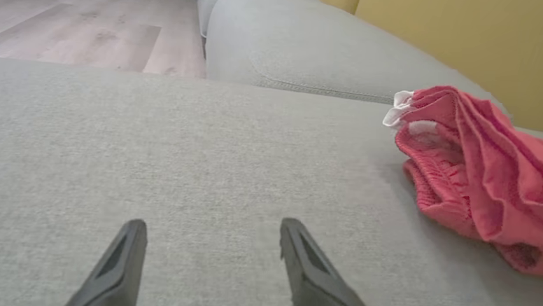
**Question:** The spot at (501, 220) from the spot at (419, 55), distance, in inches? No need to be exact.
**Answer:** 31 in

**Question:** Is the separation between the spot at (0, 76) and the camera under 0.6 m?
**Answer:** yes

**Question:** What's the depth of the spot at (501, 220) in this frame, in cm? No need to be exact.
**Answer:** 21 cm

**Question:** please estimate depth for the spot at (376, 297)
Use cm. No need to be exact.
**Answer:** 17 cm

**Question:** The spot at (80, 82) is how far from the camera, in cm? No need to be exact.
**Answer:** 31 cm

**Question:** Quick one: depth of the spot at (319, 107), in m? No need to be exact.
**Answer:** 0.38 m

